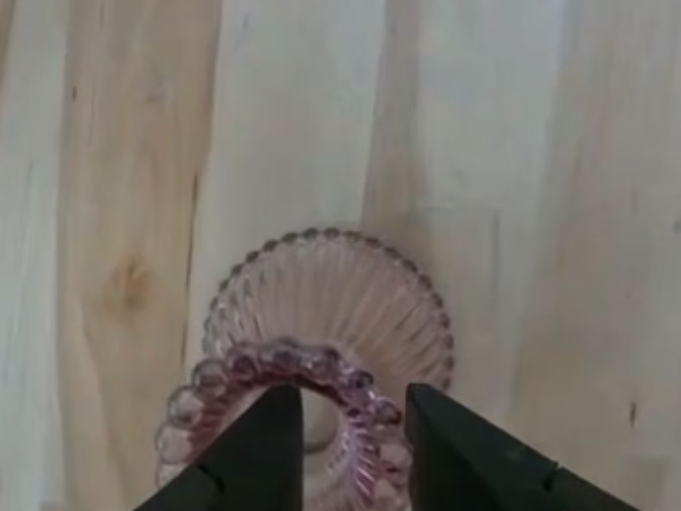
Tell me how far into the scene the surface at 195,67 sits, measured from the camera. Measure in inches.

8.2

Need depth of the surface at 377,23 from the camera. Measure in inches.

8.2

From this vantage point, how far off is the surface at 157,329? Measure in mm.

215

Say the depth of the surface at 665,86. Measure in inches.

8.3

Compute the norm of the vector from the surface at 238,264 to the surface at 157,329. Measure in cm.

3.6

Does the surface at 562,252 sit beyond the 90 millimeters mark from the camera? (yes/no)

Yes.

